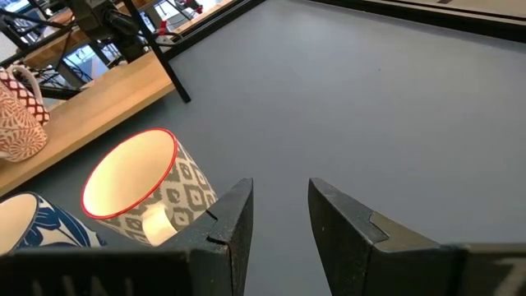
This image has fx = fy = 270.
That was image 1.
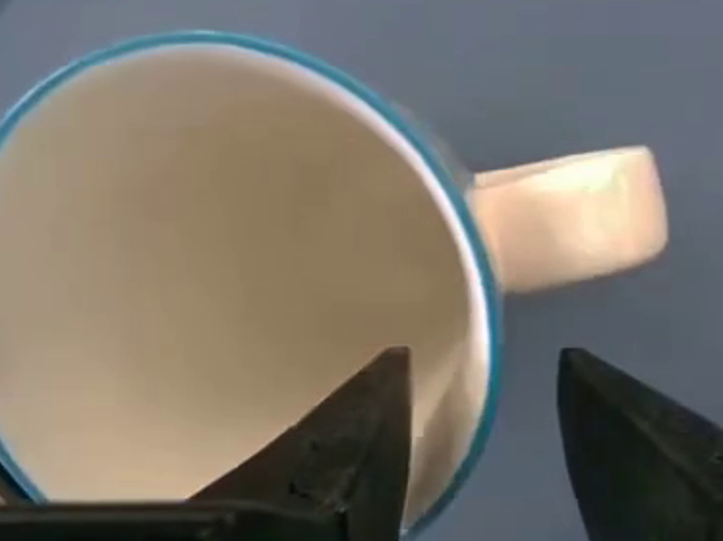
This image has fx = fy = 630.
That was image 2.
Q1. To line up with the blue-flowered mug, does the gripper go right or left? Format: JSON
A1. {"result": "left"}

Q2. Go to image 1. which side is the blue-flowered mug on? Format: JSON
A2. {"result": "left"}

